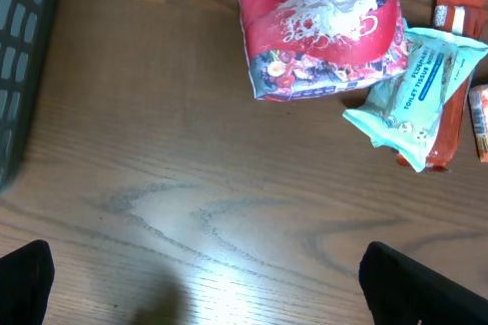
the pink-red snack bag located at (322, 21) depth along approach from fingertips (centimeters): 21
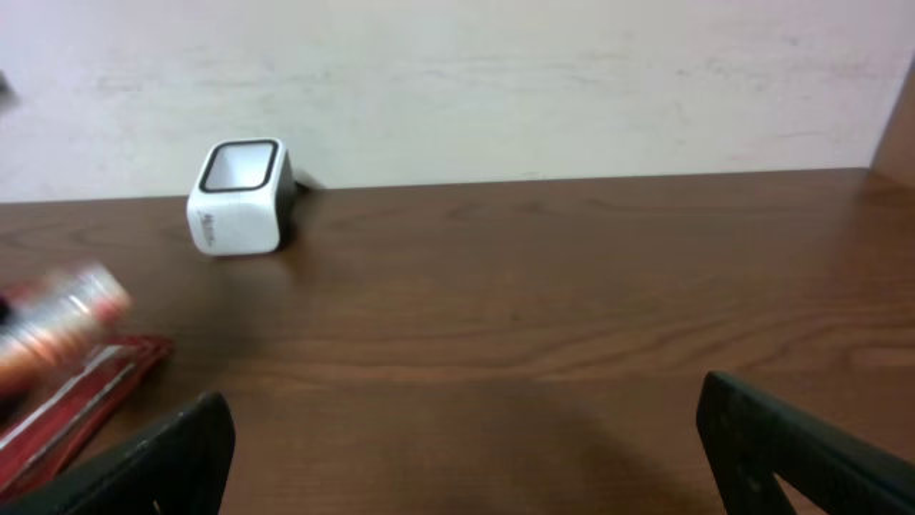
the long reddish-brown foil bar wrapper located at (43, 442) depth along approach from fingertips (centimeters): 12
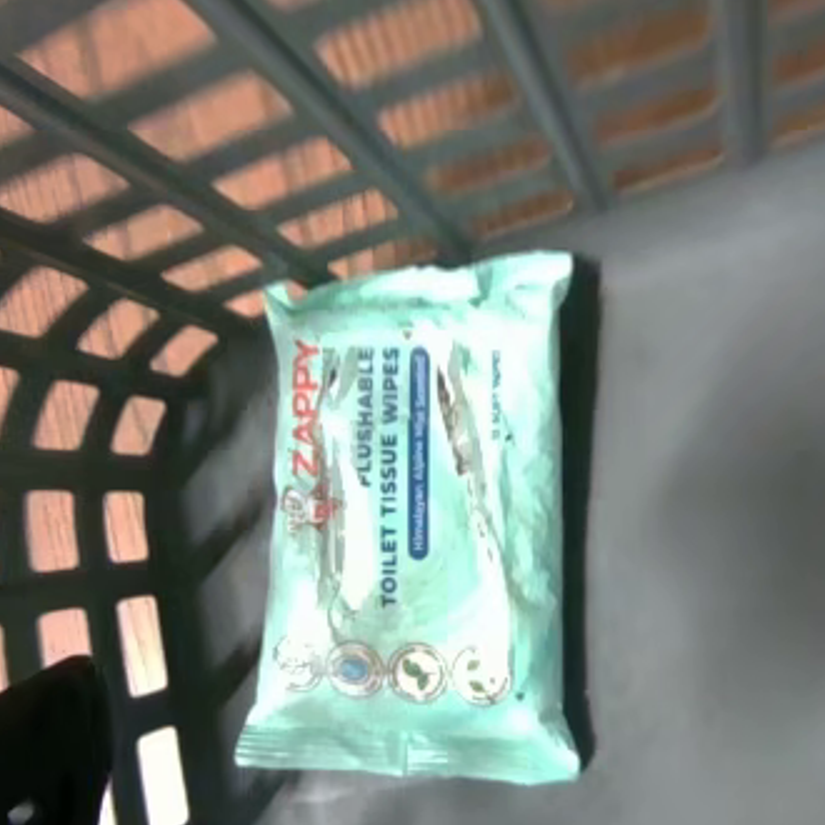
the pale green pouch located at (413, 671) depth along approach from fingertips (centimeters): 8
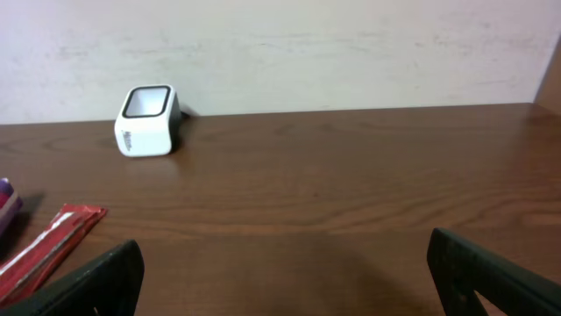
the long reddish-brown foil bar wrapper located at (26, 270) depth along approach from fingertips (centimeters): 12
